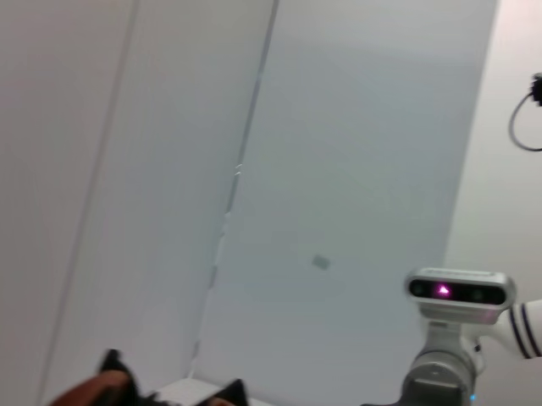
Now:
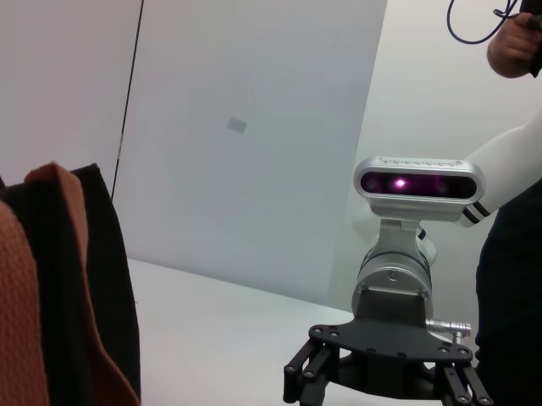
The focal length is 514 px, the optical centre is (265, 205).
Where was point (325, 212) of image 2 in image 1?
[405, 350]
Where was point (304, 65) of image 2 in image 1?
[384, 210]
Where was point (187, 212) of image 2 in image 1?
[271, 340]
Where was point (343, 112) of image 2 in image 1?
[422, 254]
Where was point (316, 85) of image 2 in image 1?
[395, 228]
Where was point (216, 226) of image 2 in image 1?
[298, 355]
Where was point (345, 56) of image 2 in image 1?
[424, 204]
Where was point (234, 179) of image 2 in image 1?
[316, 311]
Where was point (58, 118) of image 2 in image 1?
[167, 260]
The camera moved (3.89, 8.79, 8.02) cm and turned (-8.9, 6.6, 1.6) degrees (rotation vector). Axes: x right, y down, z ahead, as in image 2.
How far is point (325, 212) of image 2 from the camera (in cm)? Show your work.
Same point in image 1: (405, 350)
Lens distortion: small
Corrected for the turn = (405, 350) rotated by (8.9, -6.6, -1.6) degrees = (342, 261)
Disparity in y = 261 - 212 = 49 px
Pixels from centre = 261 - 205 = 56 px
Depth = (focal length * move down - pixels from centre * move ahead) / disparity = (514 * 8.79 - 56 * 8.02) / 49 = (4518.06 - 449.12) / 49 = 4068.94 / 49 = 83.0 cm
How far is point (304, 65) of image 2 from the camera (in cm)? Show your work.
Same point in image 1: (384, 210)
Lens distortion: small
Corrected for the turn = (384, 210) rotated by (8.9, -6.6, -1.6) degrees = (323, 128)
Disparity in y = 128 - 65 = 63 px
Pixels from centre = 128 - 205 = -77 px
Depth = (focal length * move down - pixels from centre * move ahead) / disparity = (514 * 8.79 - (-77) * 8.02) / 63 = (4518.06 - (-617.54)) / 63 = 5135.6 / 63 = 81.5 cm
